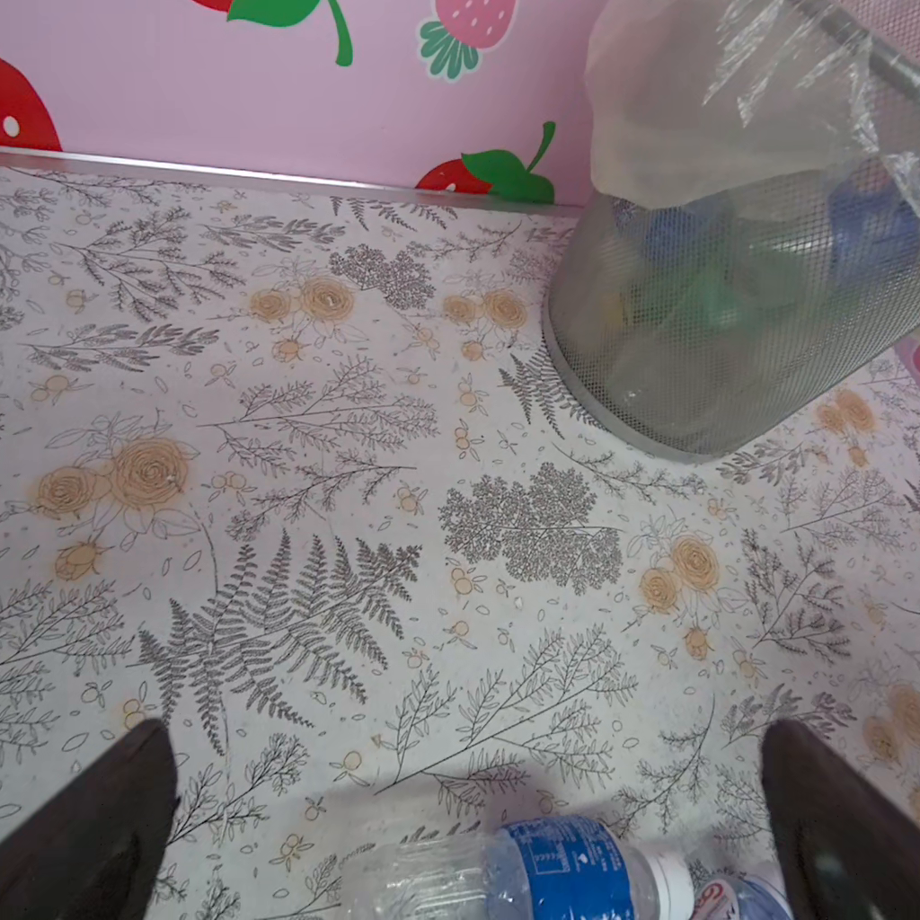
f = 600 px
**To centre the white cap near [663, 865] in view, should the wrist camera pan left or right?**
right

**Which side of the gripper, left or right, faces away from the white cap near [663, 865] in the camera image?**
left

